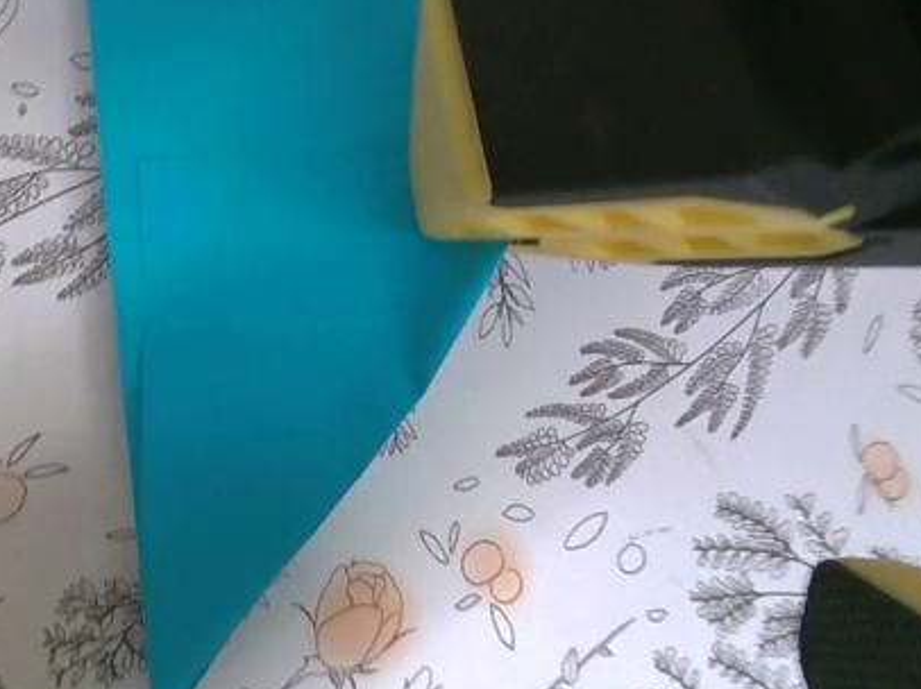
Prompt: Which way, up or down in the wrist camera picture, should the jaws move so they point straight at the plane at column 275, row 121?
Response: Up.

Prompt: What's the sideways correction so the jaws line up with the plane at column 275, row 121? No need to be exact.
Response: Left by 0.02 m.

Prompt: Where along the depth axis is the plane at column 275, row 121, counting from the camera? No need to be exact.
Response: 0.17 m.

